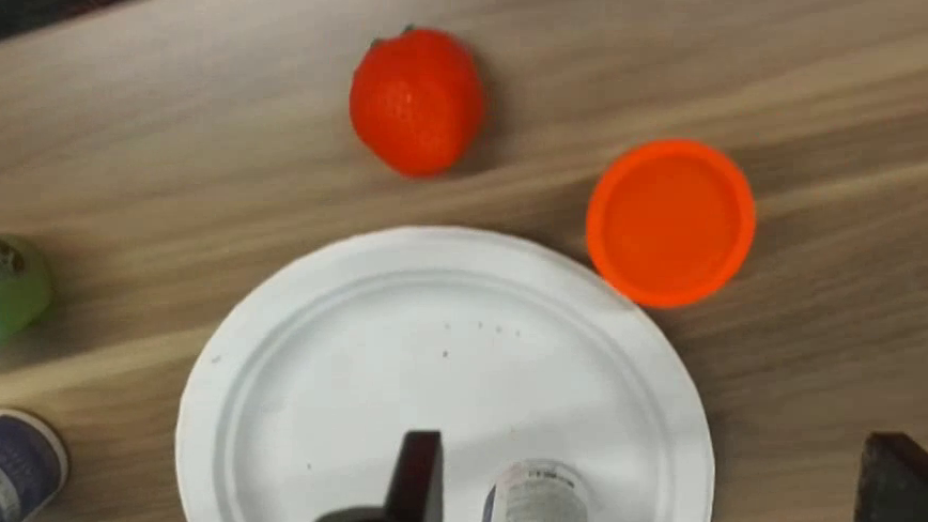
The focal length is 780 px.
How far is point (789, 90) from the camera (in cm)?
27.6
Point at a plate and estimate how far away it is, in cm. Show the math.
Location: (353, 379)
Edge pixels: (201, 353), (715, 475)
Size in pixels = sqrt((715 - 201)^2 + (475 - 353)^2) = 528 px
True size: about 20.8 cm
Distance = focal length * true size / size in pixels = 780 * 20.8 / 528 = 30.7 cm
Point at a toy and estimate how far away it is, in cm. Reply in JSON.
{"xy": [417, 104], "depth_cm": 24.4}
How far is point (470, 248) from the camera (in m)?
0.282
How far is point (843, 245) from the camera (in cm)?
29.5
